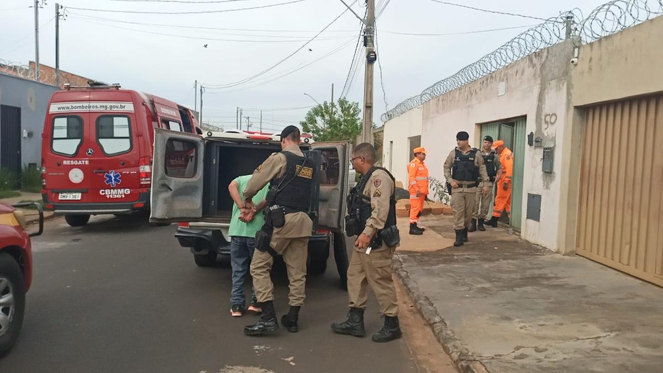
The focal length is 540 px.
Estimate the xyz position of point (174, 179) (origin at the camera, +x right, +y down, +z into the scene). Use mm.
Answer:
(-1755, -83, 6062)

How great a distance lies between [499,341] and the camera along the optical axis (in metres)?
4.35

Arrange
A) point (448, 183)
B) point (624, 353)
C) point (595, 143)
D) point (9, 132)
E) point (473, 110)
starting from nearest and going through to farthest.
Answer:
point (624, 353)
point (595, 143)
point (448, 183)
point (473, 110)
point (9, 132)

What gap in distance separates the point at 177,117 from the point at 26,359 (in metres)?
9.09

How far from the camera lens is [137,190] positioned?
1042 cm

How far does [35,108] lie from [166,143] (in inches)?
578

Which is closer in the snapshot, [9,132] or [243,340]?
[243,340]

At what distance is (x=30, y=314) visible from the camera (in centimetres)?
513

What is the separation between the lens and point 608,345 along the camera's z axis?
13.7ft

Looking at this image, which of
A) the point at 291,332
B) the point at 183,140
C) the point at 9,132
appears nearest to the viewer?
the point at 291,332

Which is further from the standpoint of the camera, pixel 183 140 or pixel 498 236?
pixel 498 236

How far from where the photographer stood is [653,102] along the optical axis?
618 cm

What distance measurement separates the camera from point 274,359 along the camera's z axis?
419 cm

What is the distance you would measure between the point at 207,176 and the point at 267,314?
7.68 ft

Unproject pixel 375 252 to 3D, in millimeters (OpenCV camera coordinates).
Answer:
(375, 552, 4582)

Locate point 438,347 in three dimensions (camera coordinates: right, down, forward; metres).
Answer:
(0.90, 1.36, 4.57)

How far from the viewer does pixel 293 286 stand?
4.81 m

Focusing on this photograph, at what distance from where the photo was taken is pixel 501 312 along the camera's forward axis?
512cm

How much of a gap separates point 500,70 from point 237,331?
25.0ft

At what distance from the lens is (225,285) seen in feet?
21.0

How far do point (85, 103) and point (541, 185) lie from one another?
8324 millimetres

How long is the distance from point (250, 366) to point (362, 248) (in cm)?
129
